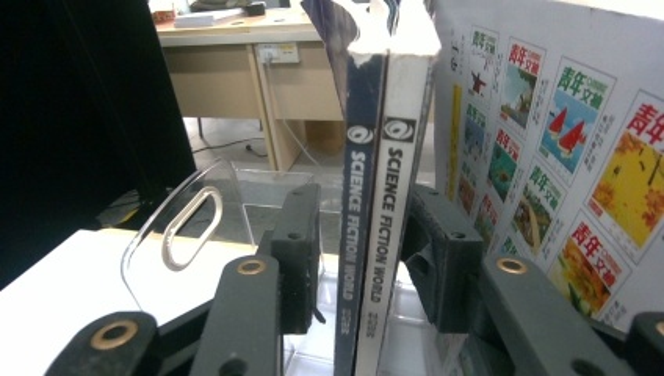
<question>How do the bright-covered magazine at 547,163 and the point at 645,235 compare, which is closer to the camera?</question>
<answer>The point at 645,235.</answer>
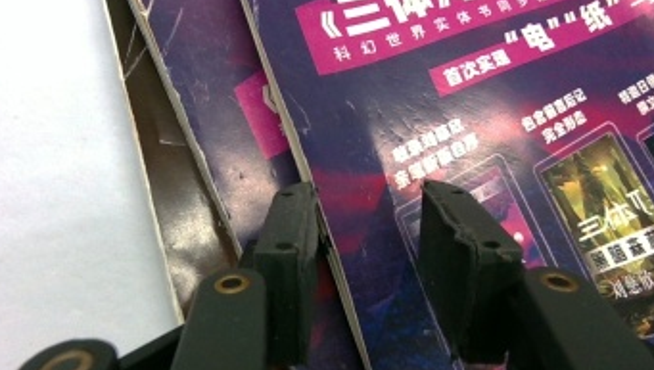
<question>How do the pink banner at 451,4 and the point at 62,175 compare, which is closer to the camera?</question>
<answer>The point at 62,175.</answer>
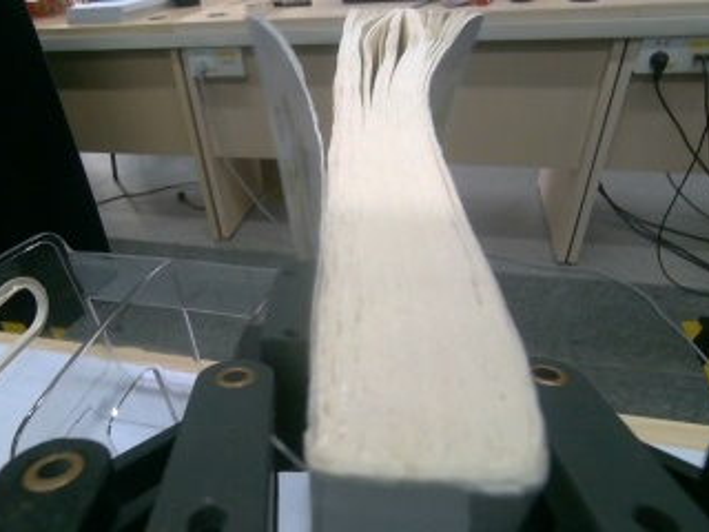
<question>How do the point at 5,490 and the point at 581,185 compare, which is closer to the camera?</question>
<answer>The point at 5,490.</answer>
